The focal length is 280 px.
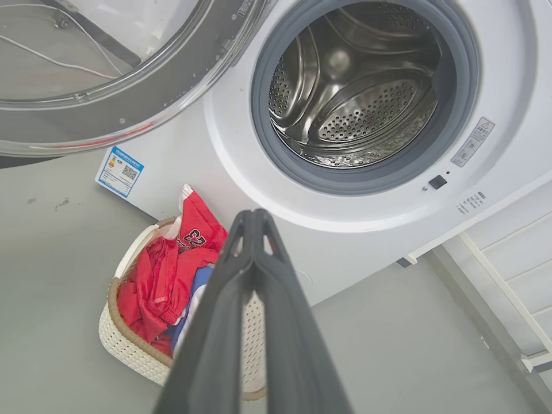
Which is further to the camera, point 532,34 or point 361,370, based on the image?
point 361,370

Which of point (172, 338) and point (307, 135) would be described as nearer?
point (172, 338)

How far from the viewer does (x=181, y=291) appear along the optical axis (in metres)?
0.446

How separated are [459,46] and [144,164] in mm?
557

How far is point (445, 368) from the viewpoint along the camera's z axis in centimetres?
109.1

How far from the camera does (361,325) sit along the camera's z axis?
928 millimetres

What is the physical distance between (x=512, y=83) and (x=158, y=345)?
67.0cm

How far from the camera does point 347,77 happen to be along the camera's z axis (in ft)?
2.544

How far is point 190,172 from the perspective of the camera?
0.543 metres

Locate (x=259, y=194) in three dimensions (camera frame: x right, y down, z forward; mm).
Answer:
(-34, -24, 568)

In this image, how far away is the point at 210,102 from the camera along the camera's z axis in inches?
18.55

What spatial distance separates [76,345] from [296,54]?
784mm

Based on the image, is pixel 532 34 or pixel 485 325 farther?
pixel 485 325

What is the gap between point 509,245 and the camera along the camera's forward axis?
169.3 cm

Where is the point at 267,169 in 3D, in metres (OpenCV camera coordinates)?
(-0.018, -0.071, 0.541)

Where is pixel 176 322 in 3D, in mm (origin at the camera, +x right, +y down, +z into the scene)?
(-156, 181, 438)

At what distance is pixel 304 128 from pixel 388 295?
0.752 meters

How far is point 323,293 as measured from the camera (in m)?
0.715

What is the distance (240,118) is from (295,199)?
0.193 meters

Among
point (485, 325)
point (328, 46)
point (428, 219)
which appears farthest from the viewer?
point (485, 325)

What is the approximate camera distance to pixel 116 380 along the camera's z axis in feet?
1.455

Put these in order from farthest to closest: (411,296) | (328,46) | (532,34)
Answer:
1. (411,296)
2. (328,46)
3. (532,34)

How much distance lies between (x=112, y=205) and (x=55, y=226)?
0.121 m
